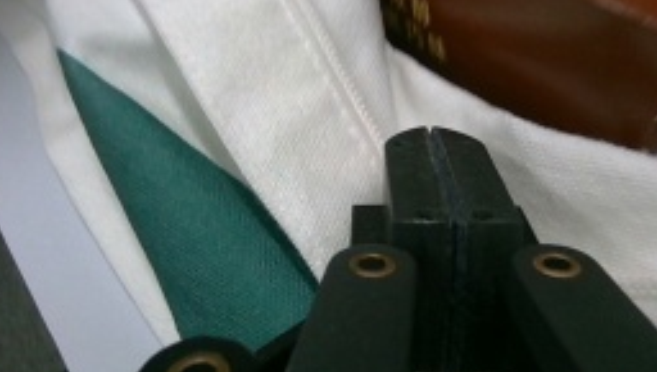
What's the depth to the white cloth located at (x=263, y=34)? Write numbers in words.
one hundred twenty-five millimetres
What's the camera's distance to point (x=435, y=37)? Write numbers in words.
one hundred forty-four millimetres
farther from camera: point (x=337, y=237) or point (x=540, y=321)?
point (x=337, y=237)
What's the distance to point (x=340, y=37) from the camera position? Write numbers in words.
one hundred fourteen millimetres
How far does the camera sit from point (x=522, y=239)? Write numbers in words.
seventy-six millimetres
